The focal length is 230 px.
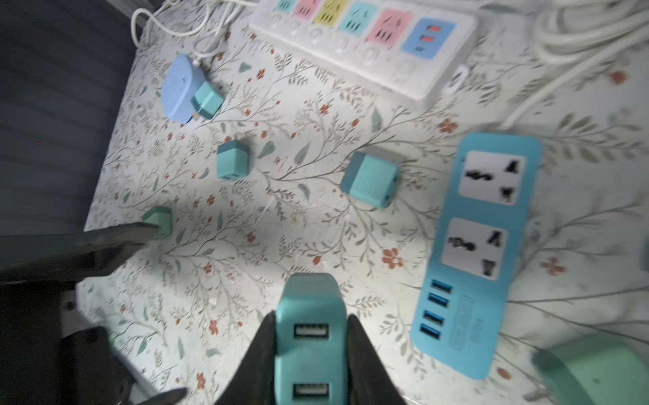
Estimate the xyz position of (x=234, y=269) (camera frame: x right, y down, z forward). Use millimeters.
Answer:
(-105, 92, 306)

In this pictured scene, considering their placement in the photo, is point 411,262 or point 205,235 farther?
point 205,235

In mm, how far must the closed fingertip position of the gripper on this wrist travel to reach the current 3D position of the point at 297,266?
169

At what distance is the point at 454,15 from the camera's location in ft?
0.65

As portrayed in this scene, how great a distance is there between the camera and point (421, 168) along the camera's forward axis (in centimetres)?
21.6

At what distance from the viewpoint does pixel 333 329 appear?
79 millimetres

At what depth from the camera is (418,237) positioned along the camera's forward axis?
0.21 meters

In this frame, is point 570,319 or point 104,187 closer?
point 570,319

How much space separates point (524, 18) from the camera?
198mm

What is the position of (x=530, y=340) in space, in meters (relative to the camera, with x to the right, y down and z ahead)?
(0.153, 0.095, 0.160)

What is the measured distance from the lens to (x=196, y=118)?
41.1cm

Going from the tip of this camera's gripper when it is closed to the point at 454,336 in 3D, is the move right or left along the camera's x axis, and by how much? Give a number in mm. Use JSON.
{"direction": "right", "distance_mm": 99}

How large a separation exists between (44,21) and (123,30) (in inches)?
6.27

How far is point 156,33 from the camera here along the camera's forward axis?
0.58 metres

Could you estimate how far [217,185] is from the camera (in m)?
0.35

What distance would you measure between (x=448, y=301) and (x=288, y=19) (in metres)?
0.35

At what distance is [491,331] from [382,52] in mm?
235

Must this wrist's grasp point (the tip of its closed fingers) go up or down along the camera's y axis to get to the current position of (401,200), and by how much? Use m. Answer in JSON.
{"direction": "up", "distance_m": 0.047}

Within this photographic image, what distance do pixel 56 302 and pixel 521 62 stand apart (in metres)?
0.38

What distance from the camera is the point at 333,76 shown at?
0.29 meters

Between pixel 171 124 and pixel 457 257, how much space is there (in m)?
0.52

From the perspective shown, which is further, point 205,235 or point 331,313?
point 205,235

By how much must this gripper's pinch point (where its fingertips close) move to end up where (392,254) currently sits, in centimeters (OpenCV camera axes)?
(7.6, 0.0, 12.0)

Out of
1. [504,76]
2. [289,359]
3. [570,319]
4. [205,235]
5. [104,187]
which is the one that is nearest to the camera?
[289,359]

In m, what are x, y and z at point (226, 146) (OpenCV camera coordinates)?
(-0.120, -0.067, 0.320)

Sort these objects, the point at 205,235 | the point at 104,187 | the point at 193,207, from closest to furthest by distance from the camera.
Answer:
the point at 205,235
the point at 193,207
the point at 104,187

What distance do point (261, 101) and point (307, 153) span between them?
0.12m
